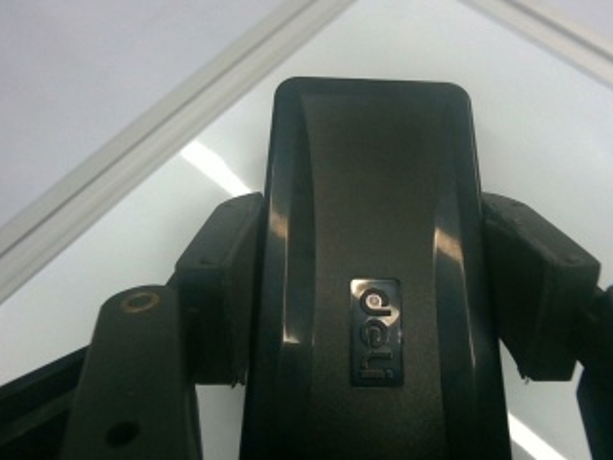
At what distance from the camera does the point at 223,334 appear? 7.2 cm
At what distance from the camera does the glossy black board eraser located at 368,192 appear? 8.7 cm
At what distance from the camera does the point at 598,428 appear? 6.2 cm
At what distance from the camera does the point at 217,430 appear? 9.8 cm
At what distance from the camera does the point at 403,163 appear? 8.9 cm
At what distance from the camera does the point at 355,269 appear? 8.0 cm
